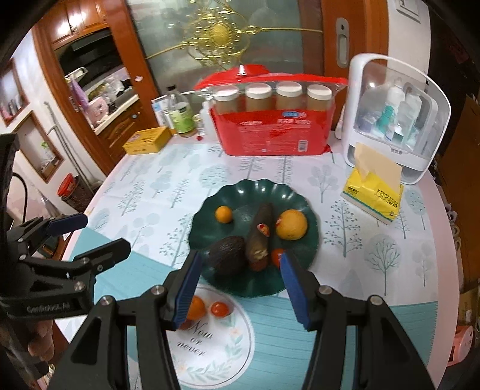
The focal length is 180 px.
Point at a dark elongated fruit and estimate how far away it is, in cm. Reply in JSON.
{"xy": [262, 224], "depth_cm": 31.2}
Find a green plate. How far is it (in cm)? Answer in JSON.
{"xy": [244, 196], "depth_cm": 39.4}
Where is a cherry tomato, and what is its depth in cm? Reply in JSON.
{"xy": [219, 309], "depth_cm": 25.9}
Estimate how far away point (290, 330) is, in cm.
23.9
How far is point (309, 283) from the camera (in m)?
0.082
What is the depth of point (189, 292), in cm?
8.8
